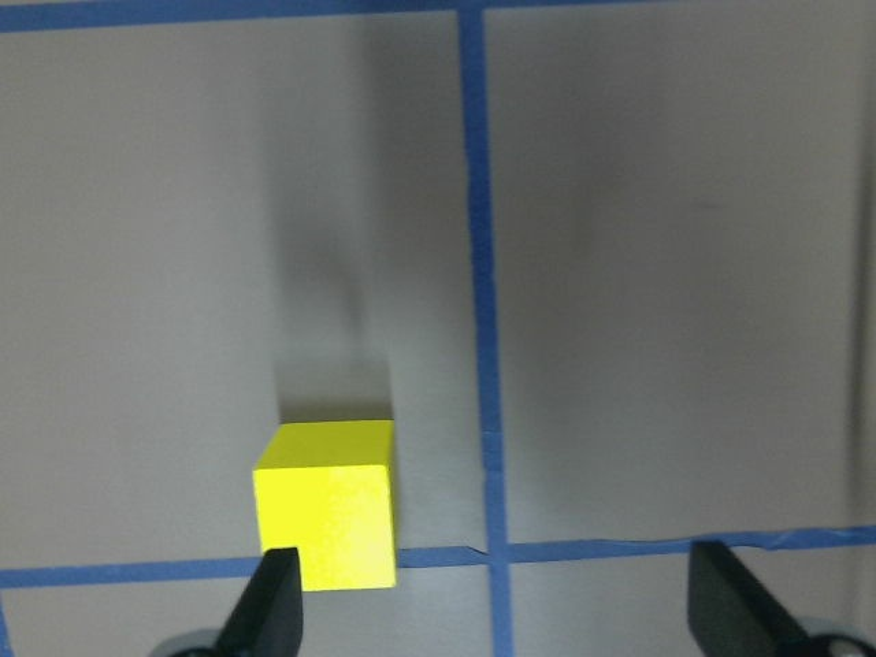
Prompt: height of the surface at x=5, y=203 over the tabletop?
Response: ~0.000 m.

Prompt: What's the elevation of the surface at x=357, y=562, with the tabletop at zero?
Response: ~0.049 m.

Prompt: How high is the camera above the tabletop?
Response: ~0.268 m.

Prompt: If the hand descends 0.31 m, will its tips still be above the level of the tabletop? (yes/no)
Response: No.

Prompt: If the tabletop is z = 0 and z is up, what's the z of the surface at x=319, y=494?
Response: ~0.048 m.

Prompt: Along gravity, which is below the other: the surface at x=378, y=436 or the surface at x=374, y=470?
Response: The surface at x=378, y=436.

